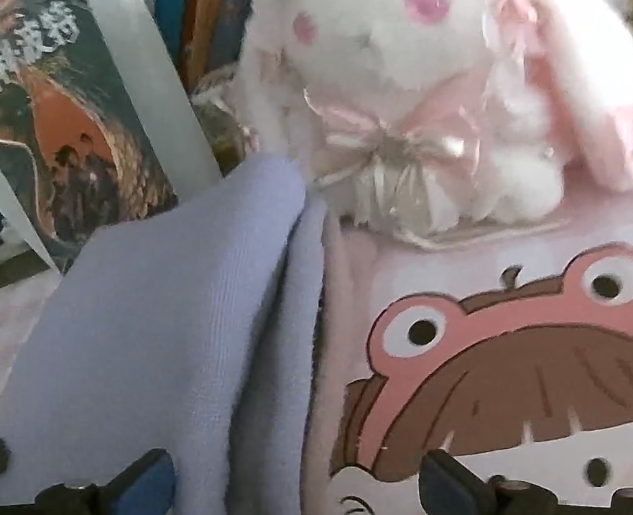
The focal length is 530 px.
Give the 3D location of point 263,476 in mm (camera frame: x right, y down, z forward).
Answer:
(-16, 65, 150)

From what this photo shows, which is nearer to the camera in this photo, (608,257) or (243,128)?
(608,257)

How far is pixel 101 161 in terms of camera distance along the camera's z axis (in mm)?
329

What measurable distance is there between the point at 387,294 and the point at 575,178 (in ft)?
0.386

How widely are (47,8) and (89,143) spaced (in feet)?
0.313

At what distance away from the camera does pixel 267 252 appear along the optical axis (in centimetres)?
21.6

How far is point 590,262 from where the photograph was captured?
0.224m

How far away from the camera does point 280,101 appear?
0.283 meters

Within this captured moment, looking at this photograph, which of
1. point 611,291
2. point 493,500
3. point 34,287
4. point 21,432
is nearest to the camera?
point 493,500

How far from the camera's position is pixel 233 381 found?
17.4 centimetres

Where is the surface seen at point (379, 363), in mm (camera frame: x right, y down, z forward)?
(28, 46, 232)

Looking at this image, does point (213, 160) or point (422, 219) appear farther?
point (213, 160)

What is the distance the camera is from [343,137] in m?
0.263

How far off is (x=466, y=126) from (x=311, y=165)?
0.090m

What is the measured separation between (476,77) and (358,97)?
0.186ft

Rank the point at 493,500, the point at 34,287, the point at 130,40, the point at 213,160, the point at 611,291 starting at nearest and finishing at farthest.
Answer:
the point at 493,500 → the point at 611,291 → the point at 130,40 → the point at 213,160 → the point at 34,287

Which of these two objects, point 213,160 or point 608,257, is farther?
point 213,160

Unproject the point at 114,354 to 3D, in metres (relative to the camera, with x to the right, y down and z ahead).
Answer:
(-0.072, 0.033, 0.179)

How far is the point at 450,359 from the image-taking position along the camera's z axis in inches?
8.59

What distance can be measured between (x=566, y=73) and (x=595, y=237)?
0.078 m

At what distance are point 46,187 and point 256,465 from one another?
0.303 meters

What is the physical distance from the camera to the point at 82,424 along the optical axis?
164mm

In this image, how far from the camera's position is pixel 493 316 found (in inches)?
8.88
